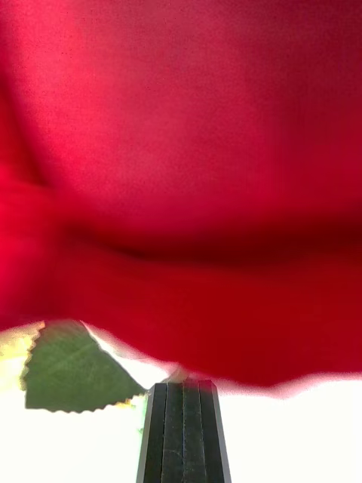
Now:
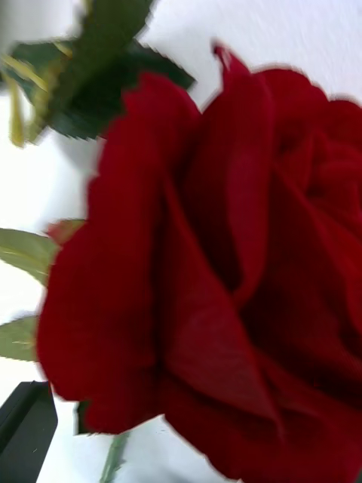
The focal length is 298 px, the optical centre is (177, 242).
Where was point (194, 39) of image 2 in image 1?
out of view
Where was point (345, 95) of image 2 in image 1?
out of view
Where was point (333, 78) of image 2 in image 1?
out of view
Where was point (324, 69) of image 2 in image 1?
out of view
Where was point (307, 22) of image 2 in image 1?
out of view
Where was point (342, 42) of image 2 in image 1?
out of view
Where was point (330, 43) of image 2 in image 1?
out of view
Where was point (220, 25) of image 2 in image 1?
out of view
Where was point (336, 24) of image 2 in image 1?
out of view
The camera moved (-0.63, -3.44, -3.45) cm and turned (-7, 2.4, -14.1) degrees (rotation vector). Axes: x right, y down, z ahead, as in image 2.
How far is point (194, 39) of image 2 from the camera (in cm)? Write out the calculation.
In image 1: out of view, so can't triangulate
Estimated depth ≈ 8.5 cm
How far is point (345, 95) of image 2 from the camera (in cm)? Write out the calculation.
In image 1: out of view, so can't triangulate
Estimated depth ≈ 8.1 cm
